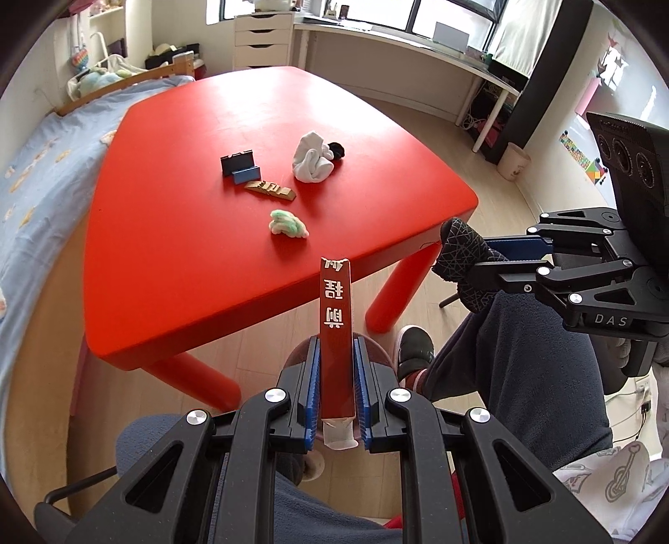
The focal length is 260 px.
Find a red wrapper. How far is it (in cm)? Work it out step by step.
Position in the image: (335, 331)
Edge pixels: (320, 354), (352, 353)
Apparent size = sqrt((352 - 320)^2 + (354 - 353)^2) = 32 px
Physical size ≈ 1.5 cm
Depth = focal length * physical size / apparent size = 260 * 1.5 / 32 = 12.2 cm
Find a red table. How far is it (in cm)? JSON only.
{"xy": [175, 251], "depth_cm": 20.8}
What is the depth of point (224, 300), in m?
0.193
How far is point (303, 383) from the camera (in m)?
0.086
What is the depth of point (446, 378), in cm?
38.0
